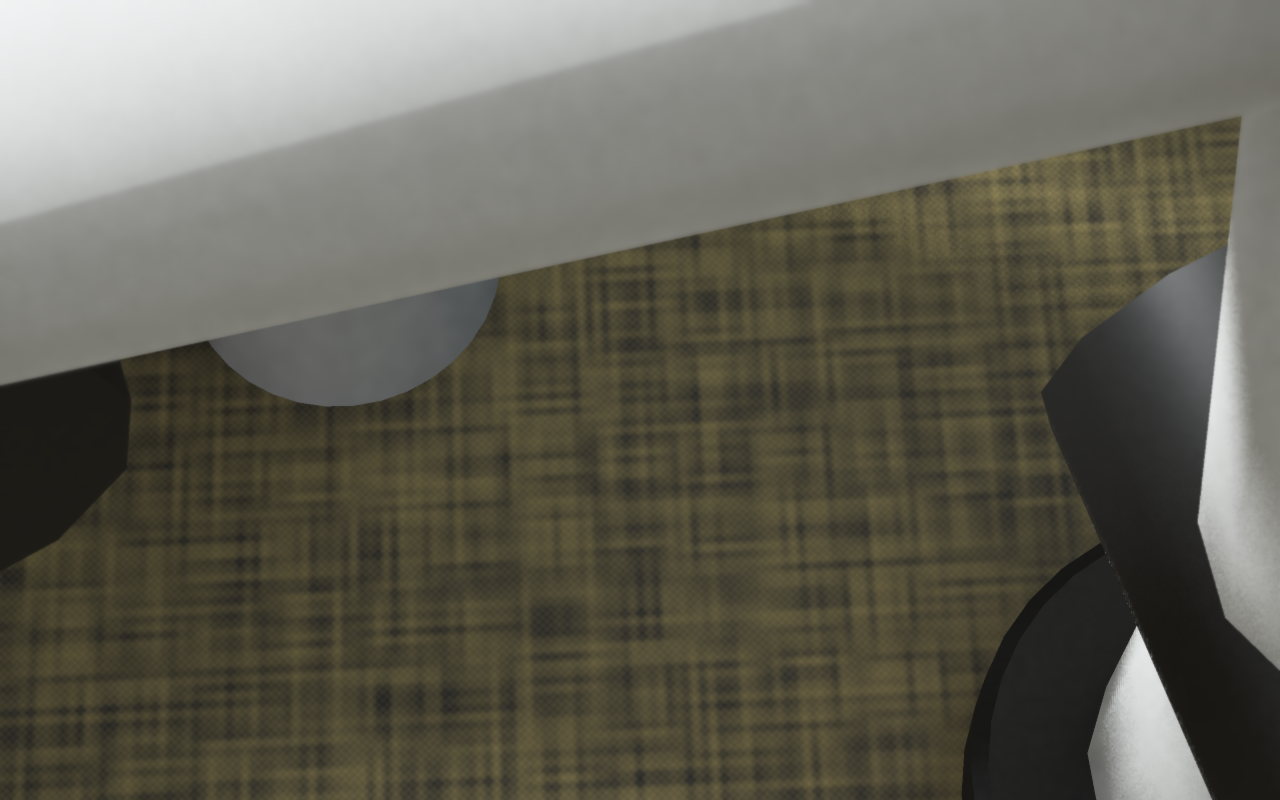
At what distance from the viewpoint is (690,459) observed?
0.739 metres

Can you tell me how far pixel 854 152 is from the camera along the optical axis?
0.842 ft

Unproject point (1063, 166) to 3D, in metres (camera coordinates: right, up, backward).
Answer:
(0.122, 0.067, -0.770)

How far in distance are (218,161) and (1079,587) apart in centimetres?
43.8

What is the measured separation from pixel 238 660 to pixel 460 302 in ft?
0.372

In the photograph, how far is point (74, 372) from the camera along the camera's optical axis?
1.202 feet

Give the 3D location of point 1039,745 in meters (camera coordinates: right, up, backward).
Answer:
(0.100, -0.087, -0.670)

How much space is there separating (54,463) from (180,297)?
9.0cm

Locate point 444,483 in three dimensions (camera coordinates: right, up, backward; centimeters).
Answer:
(-5.4, -2.3, -73.8)

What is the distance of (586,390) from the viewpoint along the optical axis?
747 mm

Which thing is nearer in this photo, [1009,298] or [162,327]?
[162,327]

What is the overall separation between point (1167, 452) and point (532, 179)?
0.834 ft

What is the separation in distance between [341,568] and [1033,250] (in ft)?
0.704

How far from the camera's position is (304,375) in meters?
0.727

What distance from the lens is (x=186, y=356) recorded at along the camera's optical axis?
2.473ft

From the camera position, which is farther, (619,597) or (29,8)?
(619,597)

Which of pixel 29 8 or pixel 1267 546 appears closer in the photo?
pixel 29 8

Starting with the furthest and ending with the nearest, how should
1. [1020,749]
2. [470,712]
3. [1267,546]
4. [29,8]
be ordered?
1. [470,712]
2. [1020,749]
3. [1267,546]
4. [29,8]

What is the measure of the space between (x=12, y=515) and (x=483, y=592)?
0.329 meters

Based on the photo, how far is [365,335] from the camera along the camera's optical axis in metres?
0.706

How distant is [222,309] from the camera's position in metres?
0.316

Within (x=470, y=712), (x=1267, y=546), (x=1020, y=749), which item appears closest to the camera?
(x=1267, y=546)

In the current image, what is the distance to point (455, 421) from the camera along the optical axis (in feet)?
2.442
